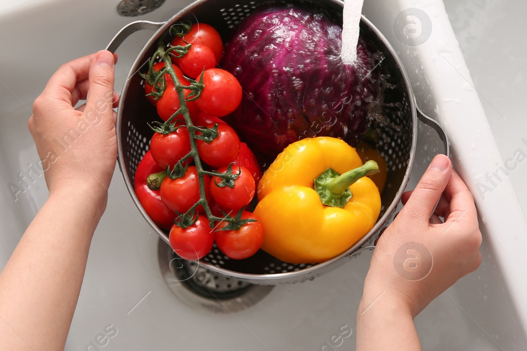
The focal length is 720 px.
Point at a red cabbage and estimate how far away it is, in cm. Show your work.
Location: (298, 81)
Edges: (229, 41), (368, 120)
Apparent span = sqrt((368 - 229)^2 + (120 - 41)^2) = 160 px
Actual span: about 12.1 cm
Distance = focal length * actual span / apparent span = 720 * 12.1 / 160 = 54.5 cm
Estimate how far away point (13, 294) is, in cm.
48.0
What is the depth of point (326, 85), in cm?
54.3
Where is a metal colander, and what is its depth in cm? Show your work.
Location: (225, 21)
Edges: (110, 44), (447, 154)
Apparent span = sqrt((447 - 110)^2 + (154 - 44)^2) = 354 px
Actual span: about 27.2 cm
Distance = focal length * actual span / apparent span = 720 * 27.2 / 354 = 55.3 cm
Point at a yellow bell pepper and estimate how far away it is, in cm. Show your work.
Location: (316, 200)
Edges: (272, 255), (355, 152)
Apparent span = sqrt((355 - 272)^2 + (255 - 152)^2) = 132 px
Actual span: about 9.5 cm
Distance = focal length * actual span / apparent span = 720 * 9.5 / 132 = 51.8 cm
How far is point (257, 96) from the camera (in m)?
0.55
